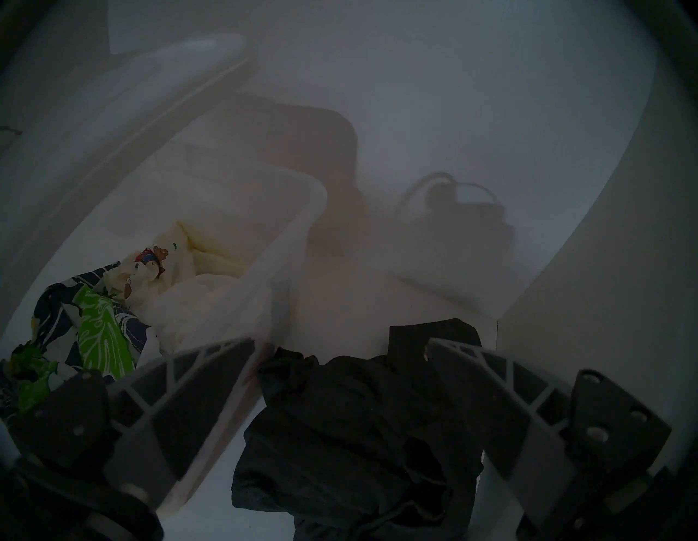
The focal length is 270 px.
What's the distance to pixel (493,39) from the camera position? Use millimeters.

234 millimeters

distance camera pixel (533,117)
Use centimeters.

26.6 centimeters

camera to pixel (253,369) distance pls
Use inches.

13.0 inches

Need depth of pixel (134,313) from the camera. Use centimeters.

26.0 centimeters

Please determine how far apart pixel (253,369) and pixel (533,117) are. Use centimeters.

45.7 centimeters

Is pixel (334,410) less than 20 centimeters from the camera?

No

